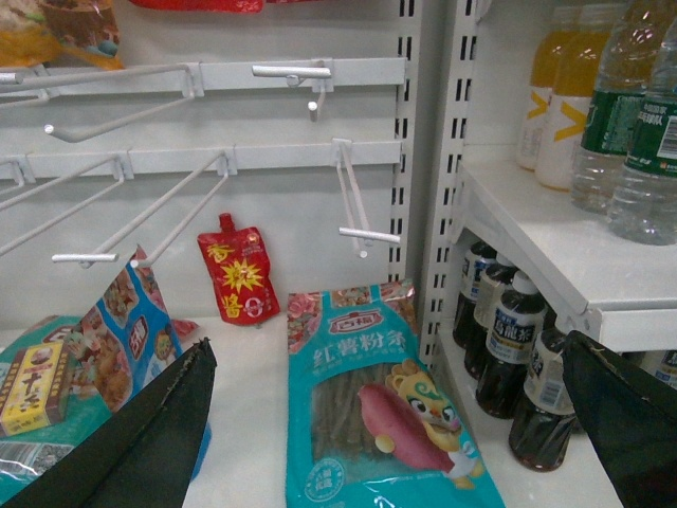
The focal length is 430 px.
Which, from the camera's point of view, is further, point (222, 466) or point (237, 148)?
point (237, 148)

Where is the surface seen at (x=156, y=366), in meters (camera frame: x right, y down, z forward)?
(-0.187, 0.098, 0.410)

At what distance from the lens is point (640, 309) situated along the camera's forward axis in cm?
29.7

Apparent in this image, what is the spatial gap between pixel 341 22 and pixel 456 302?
0.457 metres

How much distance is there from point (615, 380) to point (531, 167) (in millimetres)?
516

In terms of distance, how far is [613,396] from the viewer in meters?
0.084

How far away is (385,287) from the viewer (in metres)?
0.679

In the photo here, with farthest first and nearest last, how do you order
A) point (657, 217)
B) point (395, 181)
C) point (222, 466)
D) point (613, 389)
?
point (395, 181)
point (222, 466)
point (657, 217)
point (613, 389)

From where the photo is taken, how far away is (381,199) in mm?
623

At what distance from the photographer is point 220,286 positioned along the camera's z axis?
0.644 metres

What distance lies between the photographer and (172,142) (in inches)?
21.18

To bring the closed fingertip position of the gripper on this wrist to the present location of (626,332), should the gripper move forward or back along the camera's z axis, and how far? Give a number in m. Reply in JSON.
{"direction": "forward", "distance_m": 0.191}

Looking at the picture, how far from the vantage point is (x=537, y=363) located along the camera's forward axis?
0.451 meters

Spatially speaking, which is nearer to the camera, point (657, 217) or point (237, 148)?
point (657, 217)

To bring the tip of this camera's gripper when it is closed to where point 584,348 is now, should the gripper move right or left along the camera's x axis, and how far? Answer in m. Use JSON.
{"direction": "right", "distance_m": 0.043}

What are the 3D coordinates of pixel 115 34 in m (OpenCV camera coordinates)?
(-0.242, -0.242, 0.436)

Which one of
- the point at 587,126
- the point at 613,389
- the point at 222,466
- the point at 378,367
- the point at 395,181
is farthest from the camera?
the point at 395,181

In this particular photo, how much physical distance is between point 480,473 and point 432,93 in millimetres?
470

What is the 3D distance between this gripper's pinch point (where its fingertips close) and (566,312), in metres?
0.279

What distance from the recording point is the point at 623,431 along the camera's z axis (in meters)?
0.082

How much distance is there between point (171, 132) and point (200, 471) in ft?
1.320

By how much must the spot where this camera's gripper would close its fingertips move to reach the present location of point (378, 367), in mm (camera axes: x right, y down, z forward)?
(27, 100, 412)

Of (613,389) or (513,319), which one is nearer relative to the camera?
(613,389)

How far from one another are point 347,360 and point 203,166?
28.9 centimetres

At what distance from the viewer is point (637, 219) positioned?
1.198ft

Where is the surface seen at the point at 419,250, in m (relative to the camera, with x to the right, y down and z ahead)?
(0.117, -0.026, 0.703)

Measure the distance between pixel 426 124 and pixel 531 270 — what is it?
0.303 meters
